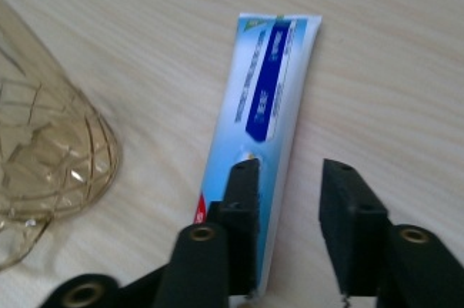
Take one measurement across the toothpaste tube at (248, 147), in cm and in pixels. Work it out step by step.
Physical size: about 4.4 cm
Edges: (213, 140), (289, 155)
Size in the image = sqrt((289 - 213)^2 + (155 - 140)^2) = 77 px
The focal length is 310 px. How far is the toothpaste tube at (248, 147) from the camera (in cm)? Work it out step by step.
Distance from the camera = focal length * physical size / size in the image = 310 * 4.4 / 77 = 17.7 cm
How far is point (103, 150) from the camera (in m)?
0.171
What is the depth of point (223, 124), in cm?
18.0
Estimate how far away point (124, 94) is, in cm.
20.3
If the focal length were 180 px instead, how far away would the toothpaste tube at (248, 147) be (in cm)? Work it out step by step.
Distance from the camera = focal length * physical size / size in the image = 180 * 4.4 / 77 = 10.3 cm
